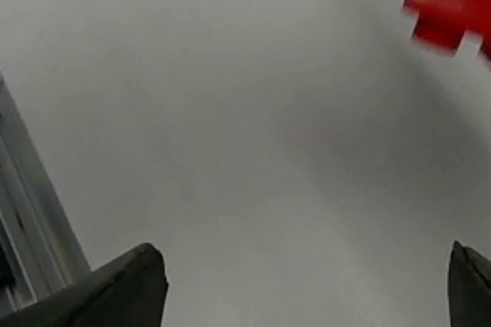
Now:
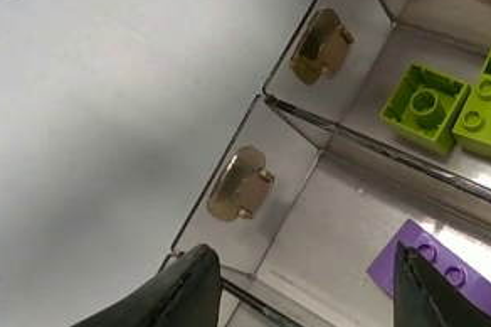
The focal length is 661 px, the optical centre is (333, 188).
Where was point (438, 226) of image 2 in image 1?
out of view
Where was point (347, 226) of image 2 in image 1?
out of view
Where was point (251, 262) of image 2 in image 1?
out of view
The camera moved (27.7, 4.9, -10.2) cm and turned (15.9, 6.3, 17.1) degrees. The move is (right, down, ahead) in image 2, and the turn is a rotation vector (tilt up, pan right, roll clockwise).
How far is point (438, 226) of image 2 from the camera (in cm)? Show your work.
In image 1: out of view, so can't triangulate
Estimated depth ≈ 31.0 cm
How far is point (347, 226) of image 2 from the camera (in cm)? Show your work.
In image 1: out of view, so can't triangulate
Estimated depth ≈ 32.9 cm
